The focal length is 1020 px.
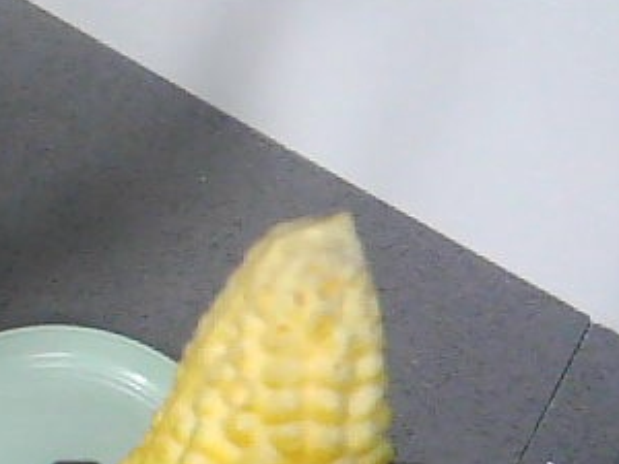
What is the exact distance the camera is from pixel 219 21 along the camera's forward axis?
2.687ft

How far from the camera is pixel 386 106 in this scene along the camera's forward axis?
78.4 cm

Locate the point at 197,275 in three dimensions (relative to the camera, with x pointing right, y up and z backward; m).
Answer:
(-0.078, -0.030, -0.709)

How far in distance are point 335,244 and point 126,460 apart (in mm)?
36

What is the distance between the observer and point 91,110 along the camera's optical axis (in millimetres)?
814

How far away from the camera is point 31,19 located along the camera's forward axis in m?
0.88

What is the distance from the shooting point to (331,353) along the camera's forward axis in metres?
0.11

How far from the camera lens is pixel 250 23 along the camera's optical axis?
805 millimetres

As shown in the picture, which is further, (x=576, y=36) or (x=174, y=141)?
(x=174, y=141)

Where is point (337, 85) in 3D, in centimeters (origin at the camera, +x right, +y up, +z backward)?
(2.1, 11.3, -79.6)

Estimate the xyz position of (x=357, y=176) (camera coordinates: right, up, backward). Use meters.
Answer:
(0.039, 0.045, -0.829)

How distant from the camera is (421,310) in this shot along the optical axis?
745 millimetres

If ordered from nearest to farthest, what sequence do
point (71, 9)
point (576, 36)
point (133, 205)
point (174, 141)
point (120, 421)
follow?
point (120, 421) < point (576, 36) < point (133, 205) < point (174, 141) < point (71, 9)

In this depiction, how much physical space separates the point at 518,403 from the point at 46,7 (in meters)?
0.53

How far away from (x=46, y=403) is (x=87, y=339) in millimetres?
47

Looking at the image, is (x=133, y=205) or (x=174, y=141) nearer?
(x=133, y=205)

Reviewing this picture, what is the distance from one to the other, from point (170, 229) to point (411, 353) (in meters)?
0.19

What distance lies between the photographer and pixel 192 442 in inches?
4.35

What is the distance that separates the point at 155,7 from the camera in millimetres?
841

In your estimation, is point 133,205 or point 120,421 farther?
point 133,205

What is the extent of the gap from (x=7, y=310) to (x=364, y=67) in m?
0.32

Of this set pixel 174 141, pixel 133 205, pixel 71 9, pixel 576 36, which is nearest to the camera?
pixel 576 36

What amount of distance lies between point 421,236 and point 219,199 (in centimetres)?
16.2
